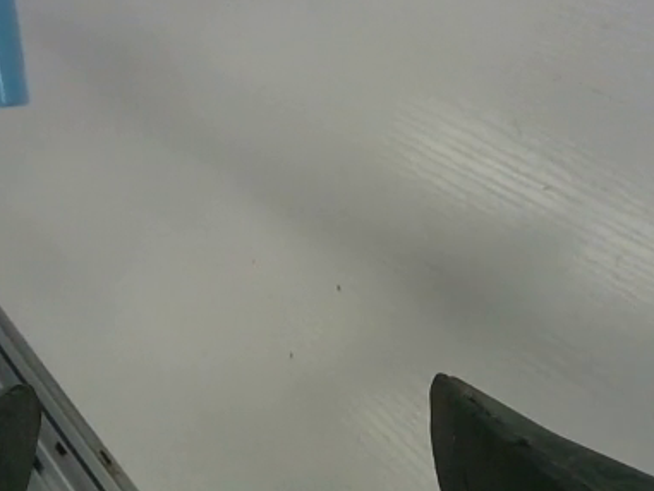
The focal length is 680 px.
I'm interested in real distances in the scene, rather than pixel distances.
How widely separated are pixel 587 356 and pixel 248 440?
176 mm

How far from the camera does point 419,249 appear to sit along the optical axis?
324mm

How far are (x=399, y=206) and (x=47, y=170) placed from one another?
292 millimetres

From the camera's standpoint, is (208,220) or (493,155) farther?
(208,220)

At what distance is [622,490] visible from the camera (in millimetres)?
85

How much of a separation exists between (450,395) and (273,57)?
0.978ft

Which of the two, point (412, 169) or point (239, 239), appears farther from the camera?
point (239, 239)

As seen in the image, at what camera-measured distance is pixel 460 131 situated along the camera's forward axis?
325 millimetres

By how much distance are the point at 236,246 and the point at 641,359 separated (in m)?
0.211

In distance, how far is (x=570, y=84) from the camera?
302mm

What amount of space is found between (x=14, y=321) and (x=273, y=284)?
0.788ft

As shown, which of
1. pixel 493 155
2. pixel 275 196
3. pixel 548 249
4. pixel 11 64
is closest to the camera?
pixel 11 64

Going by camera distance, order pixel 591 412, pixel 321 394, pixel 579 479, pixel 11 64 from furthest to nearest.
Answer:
pixel 321 394, pixel 591 412, pixel 11 64, pixel 579 479

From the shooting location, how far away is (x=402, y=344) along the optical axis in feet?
1.049

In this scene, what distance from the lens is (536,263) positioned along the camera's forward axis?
295 millimetres

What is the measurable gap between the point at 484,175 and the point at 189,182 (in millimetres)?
182

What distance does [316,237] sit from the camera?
35.6cm

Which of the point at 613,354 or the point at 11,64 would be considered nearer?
the point at 11,64

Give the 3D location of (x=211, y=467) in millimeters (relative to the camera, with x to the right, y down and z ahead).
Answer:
(-64, 124, 364)

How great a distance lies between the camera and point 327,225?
0.354 meters

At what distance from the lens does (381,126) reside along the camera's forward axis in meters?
0.348

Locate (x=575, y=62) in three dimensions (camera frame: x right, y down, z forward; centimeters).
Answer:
(10.3, -7.6, 30.3)

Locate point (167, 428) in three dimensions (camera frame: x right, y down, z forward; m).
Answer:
(-0.094, 0.108, 0.387)
